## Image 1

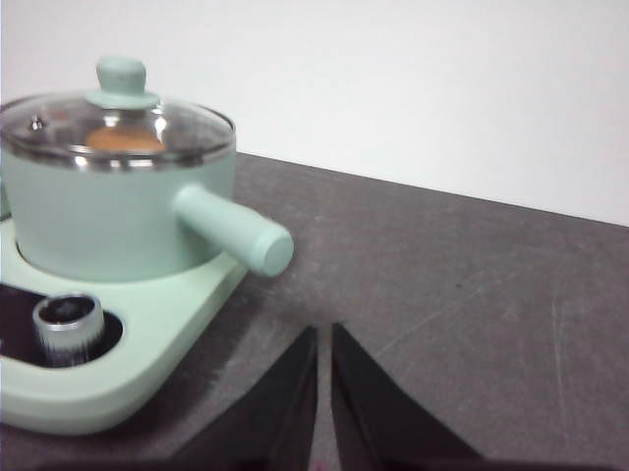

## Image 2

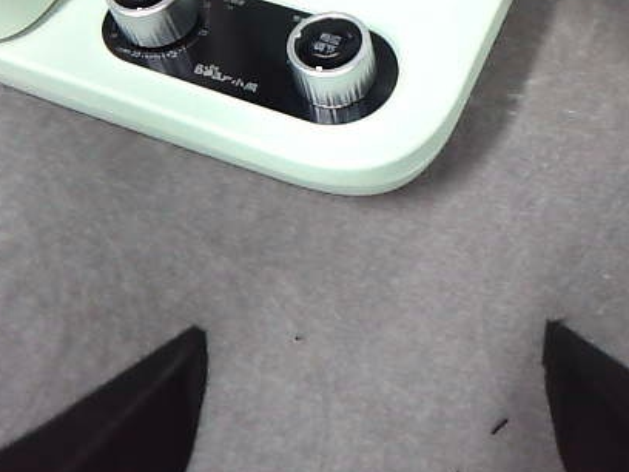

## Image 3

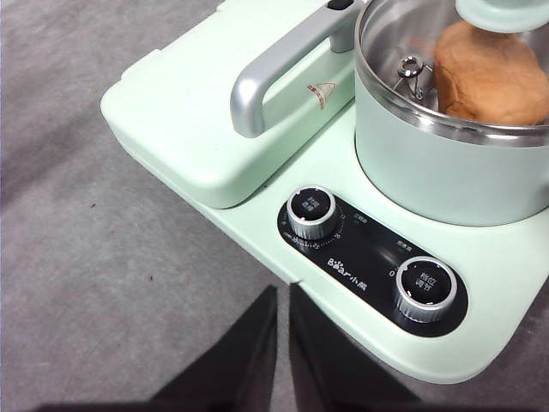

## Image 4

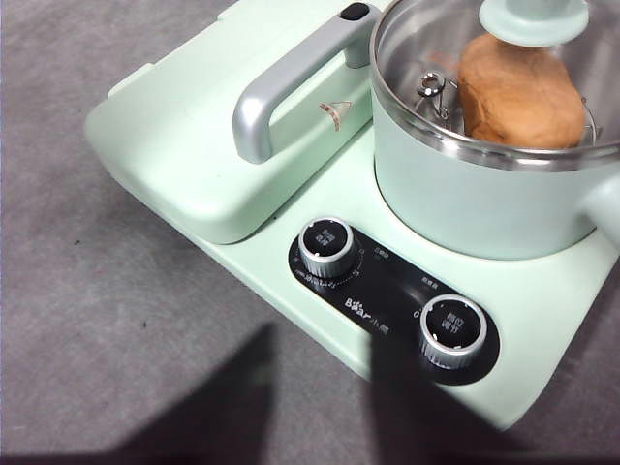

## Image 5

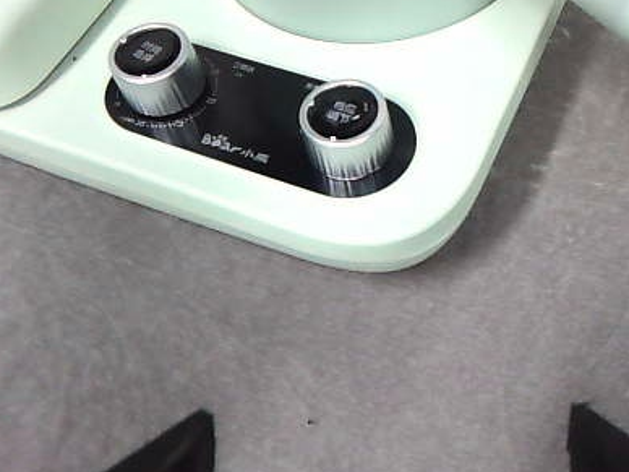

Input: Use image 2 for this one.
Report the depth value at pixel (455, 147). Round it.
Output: Depth: 13 inches.
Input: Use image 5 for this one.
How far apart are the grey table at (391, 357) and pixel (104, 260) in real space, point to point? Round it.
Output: approx 6 inches
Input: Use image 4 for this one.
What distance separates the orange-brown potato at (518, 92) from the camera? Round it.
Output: Maybe 9 inches.
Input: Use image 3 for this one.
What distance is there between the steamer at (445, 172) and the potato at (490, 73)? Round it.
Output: Roughly 2 inches.
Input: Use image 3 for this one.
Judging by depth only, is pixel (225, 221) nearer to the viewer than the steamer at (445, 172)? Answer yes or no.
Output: no
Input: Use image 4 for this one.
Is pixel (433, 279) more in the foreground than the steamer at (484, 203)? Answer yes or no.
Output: no
